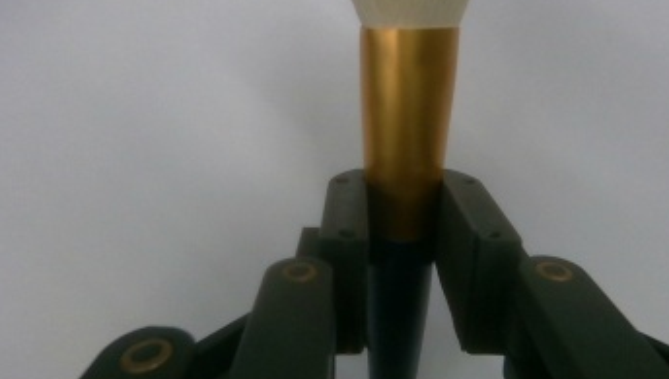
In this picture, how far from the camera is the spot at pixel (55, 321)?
16.4 centimeters
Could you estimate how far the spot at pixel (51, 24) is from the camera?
17.1 centimeters
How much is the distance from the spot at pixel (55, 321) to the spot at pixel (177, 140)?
8.1 centimeters
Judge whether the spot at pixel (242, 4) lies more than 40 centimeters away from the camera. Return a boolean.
false
